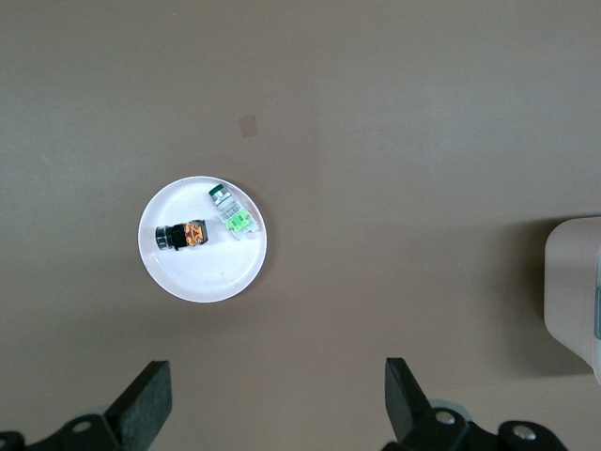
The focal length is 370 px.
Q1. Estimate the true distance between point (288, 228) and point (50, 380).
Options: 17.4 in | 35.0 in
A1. 17.4 in

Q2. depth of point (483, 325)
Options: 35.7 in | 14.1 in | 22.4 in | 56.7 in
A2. 22.4 in

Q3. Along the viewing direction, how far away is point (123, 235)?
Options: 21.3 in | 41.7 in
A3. 21.3 in

